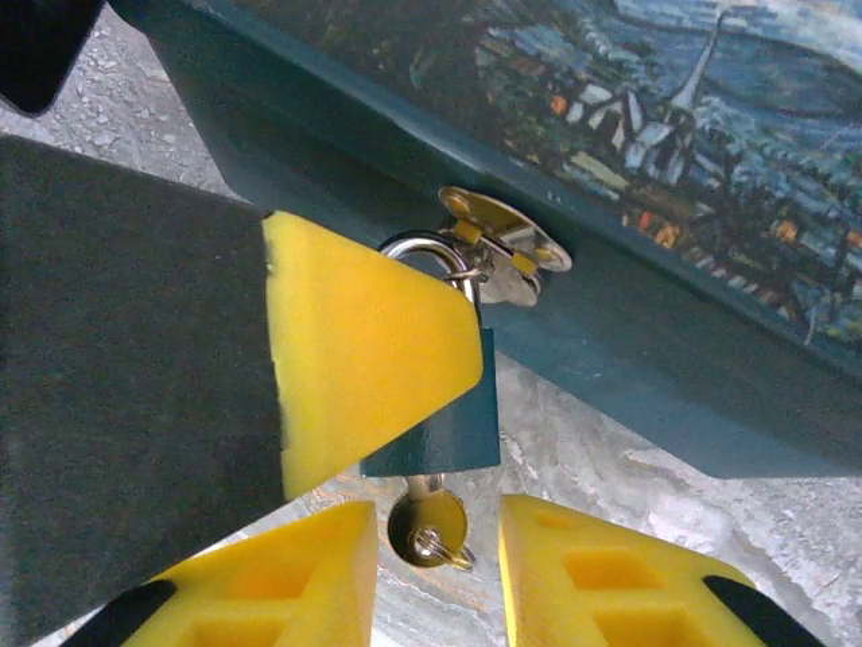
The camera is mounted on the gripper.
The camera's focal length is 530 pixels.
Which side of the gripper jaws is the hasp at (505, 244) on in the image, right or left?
right
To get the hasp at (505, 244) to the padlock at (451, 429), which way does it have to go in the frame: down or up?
down
